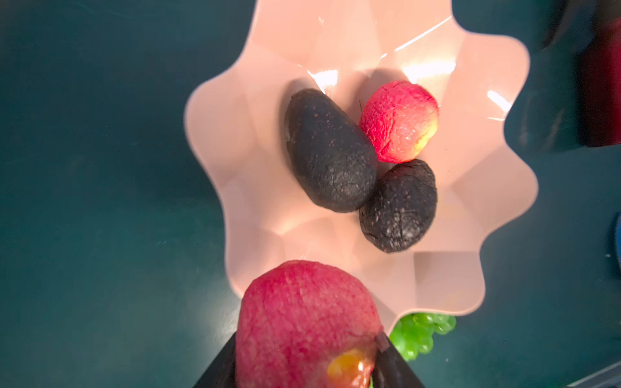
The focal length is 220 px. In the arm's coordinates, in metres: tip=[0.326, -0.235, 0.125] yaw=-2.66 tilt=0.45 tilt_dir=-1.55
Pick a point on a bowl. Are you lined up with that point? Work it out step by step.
Bowl: pixel (235, 134)
Where the gripper would land: (306, 331)
Gap right in the image ≈ -0.033 m
Gap up in the image ≈ 0.093 m
Image right, in the arm's axes = (cos(yaw), sin(yaw)) = (cos(-2.66), sin(-2.66)) = (-0.886, -0.463)
Image up, in the arm's axes = (-sin(yaw), cos(yaw)) = (0.463, -0.886)
Move = gap right × image right + gap up × image up = -0.033 × (-0.886, -0.463) + 0.093 × (0.463, -0.886) = (0.072, -0.067) m
Goal = tip + move = (0.326, -0.235) + (0.072, -0.067) = (0.398, -0.302) m
Distance to move = √(0.072² + (-0.067)²) = 0.098 m
Lined up (within 0.02 m)? 0.098 ≥ 0.02, so no
